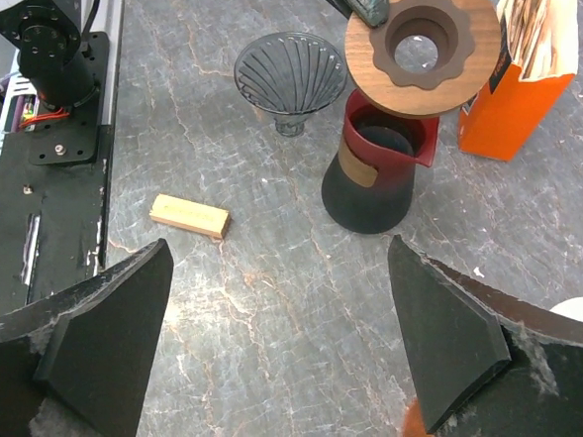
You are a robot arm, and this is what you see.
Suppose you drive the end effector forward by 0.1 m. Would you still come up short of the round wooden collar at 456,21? yes
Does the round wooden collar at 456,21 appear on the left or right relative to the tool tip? Going by the photo, right.
